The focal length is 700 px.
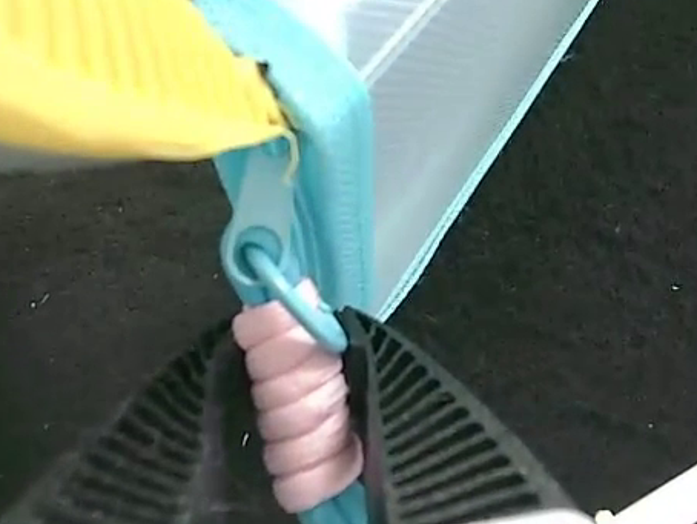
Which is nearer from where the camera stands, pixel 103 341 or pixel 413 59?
pixel 413 59

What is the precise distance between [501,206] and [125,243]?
0.373ft

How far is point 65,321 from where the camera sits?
0.184 metres

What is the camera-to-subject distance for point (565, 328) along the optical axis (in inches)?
8.43

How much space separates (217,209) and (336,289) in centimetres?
8.3

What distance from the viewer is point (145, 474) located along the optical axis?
0.284 feet

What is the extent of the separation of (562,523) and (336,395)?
0.169ft

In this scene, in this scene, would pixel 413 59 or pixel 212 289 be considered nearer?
pixel 413 59

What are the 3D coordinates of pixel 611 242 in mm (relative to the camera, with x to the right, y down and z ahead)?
(84, -6, 224)

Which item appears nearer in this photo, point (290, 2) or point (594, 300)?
point (290, 2)

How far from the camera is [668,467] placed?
0.210 metres

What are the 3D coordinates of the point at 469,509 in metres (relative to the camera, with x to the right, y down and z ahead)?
(0.014, 0.029, 0.083)

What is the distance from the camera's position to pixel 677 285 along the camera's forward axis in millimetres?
226

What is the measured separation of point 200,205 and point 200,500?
122mm

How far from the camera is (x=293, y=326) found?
0.119 meters

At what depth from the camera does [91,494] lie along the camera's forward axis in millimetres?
84

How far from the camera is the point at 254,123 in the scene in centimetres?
9.0
